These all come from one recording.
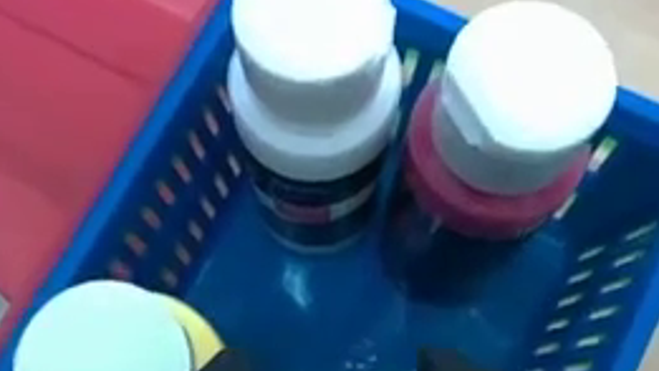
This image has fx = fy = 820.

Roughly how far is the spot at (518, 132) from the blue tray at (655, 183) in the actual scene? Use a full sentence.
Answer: The 3D distance between the spot at (518, 132) and the blue tray at (655, 183) comes to 6.9cm.
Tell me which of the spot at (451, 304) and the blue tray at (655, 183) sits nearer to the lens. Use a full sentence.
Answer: Of the blue tray at (655, 183) and the spot at (451, 304), the one nearer the lens is the blue tray at (655, 183).
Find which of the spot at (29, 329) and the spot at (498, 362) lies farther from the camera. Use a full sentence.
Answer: Of the spot at (29, 329) and the spot at (498, 362), the one sitting further away is the spot at (498, 362).
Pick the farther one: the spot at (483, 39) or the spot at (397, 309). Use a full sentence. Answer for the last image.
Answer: Between the spot at (483, 39) and the spot at (397, 309), the more distant from the lens is the spot at (397, 309).
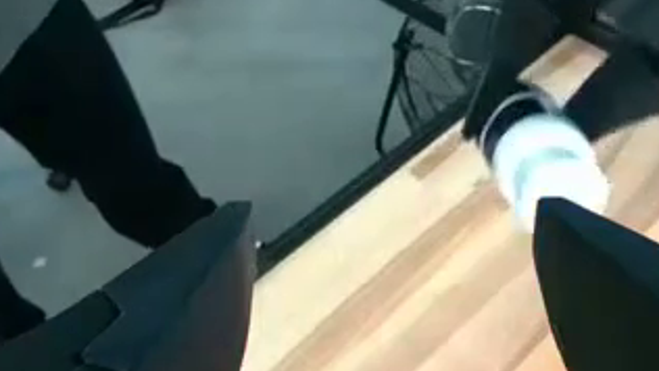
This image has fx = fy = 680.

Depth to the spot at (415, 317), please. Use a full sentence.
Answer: The spot at (415, 317) has a depth from the camera of 51.3cm.
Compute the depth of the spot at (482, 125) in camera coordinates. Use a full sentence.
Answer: Looking through the camera, the spot at (482, 125) is about 27.5cm away.
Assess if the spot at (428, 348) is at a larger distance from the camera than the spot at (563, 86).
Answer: no
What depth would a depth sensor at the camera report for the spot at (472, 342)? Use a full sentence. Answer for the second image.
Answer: The distance from the camera to the spot at (472, 342) is 49.5cm.
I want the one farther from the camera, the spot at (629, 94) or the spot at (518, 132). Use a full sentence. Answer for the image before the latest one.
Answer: Depth comparison of the spot at (629, 94) and the spot at (518, 132): the farther is the spot at (629, 94).
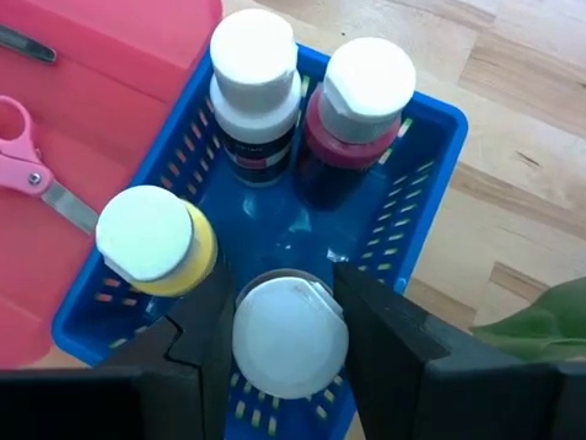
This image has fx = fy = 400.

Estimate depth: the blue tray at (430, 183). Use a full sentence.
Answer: In camera coordinates, the blue tray at (430, 183) has a depth of 16.4cm.
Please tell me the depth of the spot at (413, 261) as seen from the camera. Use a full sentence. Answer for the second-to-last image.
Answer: The range from the camera to the spot at (413, 261) is 54.4cm.
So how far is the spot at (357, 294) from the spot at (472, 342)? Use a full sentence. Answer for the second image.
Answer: The direct distance between the spot at (357, 294) and the spot at (472, 342) works out to 9.3cm.
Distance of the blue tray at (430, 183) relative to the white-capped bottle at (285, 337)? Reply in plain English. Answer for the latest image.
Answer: Straight-line distance, the white-capped bottle at (285, 337) to the blue tray at (430, 183): 10.1cm.
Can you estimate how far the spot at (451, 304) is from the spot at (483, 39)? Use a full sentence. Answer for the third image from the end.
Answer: Going straight from the spot at (483, 39) to the spot at (451, 304) covers 10.1cm.
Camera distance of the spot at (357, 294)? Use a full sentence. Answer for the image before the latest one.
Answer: The spot at (357, 294) has a depth from the camera of 53.2cm.
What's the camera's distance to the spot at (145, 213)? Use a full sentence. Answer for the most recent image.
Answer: The distance between the lens and the spot at (145, 213) is 10.6cm.
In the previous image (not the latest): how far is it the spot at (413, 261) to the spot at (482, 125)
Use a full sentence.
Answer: The actual distance between the spot at (413, 261) and the spot at (482, 125) is close to 28.2cm.
